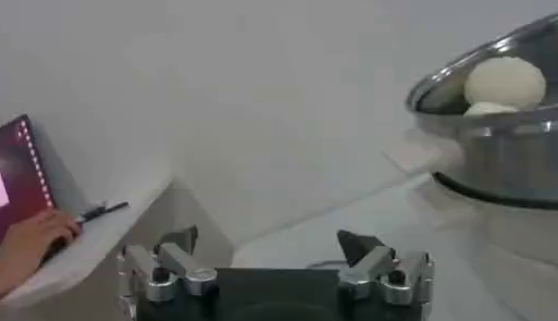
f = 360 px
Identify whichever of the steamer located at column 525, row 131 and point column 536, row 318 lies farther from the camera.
point column 536, row 318
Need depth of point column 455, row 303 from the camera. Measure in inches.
~16 in
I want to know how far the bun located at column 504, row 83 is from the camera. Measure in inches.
~16 in
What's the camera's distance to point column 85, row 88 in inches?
~29 in
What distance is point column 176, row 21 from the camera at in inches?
~26 in
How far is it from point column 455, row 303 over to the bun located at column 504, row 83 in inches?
~10 in
